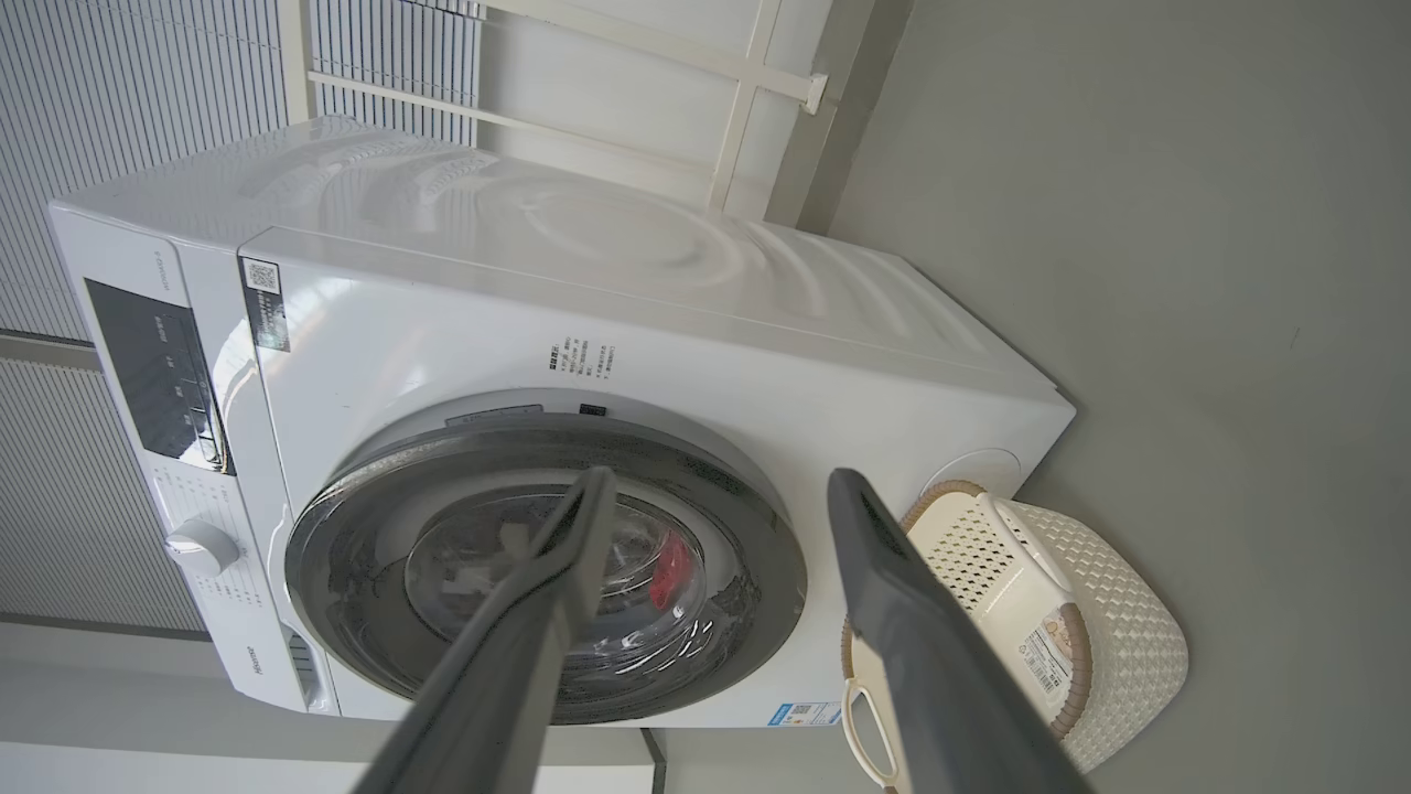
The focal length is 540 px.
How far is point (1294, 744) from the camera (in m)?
0.34
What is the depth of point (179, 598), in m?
1.72
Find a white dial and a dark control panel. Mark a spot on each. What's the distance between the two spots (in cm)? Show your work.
White dial: at (200, 547), depth ≈ 47.5 cm
Dark control panel: at (154, 374), depth ≈ 39.6 cm
Difference across the image ≈ 15.2 cm
Depth difference = 47.5 − 39.6 = 7.9 cm
Total distance = √(difference across the image² + depth difference²) = √(15.2² + 7.9²) = 17.1 cm
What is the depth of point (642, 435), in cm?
41.5
